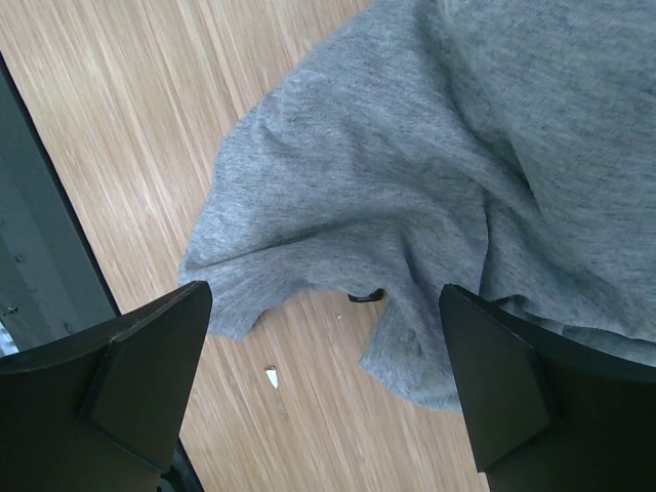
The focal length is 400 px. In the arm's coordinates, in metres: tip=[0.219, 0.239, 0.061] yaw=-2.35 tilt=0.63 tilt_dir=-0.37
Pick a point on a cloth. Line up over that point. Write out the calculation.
Cloth: pixel (461, 142)
Spot straight below the gripper: (333, 279)
Error right in the image ≈ 0.044 m
Error up in the image ≈ 0.055 m
Image right, in the arm's axes = (cos(yaw), sin(yaw)) = (cos(-2.35), sin(-2.35)) = (-0.703, -0.711)
Image up, in the arm's axes = (-sin(yaw), cos(yaw)) = (0.711, -0.703)
Move = error right × image right + error up × image up = 0.044 × (-0.703, -0.711) + 0.055 × (0.711, -0.703) = (0.008, -0.070) m
Goal = tip + move = (0.219, 0.239) + (0.008, -0.070) = (0.227, 0.169) m
Distance to move = √(0.008² + (-0.070)²) = 0.070 m
Lined up before moving (within 0.02 m)? 0.070 ≥ 0.02, so no
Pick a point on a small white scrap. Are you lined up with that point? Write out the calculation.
Small white scrap: pixel (272, 373)
Spot straight below the gripper: (333, 279)
Error right in the image ≈ -0.049 m
Error up in the image ≈ -0.080 m
Image right, in the arm's axes = (cos(yaw), sin(yaw)) = (cos(-2.35), sin(-2.35)) = (-0.703, -0.711)
Image up, in the arm's axes = (-sin(yaw), cos(yaw)) = (0.711, -0.703)
Move = error right × image right + error up × image up = -0.049 × (-0.703, -0.711) + (-0.080) × (0.711, -0.703) = (-0.022, 0.091) m
Goal = tip + move = (0.219, 0.239) + (-0.022, 0.091) = (0.197, 0.330) m
Distance to move = √((-0.022)² + 0.091²) = 0.094 m
Lined up (within 0.02 m)? 0.094 ≥ 0.02, so no
